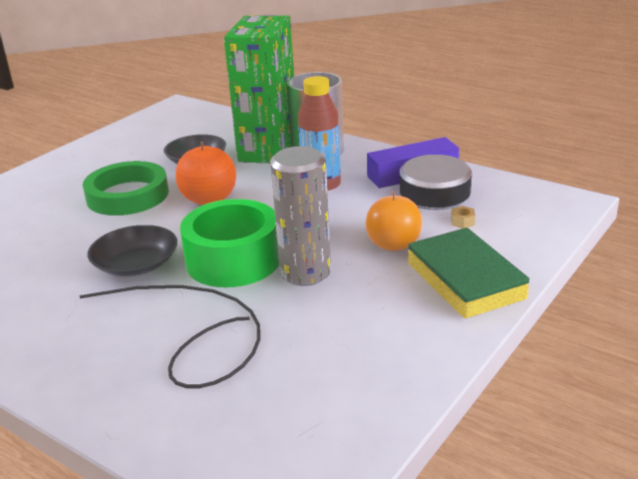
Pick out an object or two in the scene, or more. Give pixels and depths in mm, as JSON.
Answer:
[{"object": "box", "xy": [260, 85], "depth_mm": 1018}]

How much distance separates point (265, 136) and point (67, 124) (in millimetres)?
2241

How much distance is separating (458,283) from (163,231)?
332 millimetres

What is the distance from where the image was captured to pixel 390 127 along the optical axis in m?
2.91

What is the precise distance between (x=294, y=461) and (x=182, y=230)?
1.008ft

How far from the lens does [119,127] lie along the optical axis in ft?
3.96

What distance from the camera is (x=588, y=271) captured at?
205.1 cm

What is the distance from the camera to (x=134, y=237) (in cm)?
89.9

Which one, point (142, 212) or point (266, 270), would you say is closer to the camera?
point (266, 270)

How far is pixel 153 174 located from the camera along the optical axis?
102.3 centimetres

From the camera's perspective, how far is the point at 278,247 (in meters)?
0.81

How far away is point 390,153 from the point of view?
1.00 metres

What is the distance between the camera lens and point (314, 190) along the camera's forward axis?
0.77m

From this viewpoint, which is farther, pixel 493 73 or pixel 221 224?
pixel 493 73

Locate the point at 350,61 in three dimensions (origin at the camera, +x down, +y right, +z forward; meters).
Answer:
(-0.782, 0.138, 3.554)

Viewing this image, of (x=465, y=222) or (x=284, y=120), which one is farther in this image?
(x=284, y=120)

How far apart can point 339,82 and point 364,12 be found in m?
3.26

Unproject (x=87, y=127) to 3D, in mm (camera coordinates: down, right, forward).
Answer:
(-423, -875, 3051)
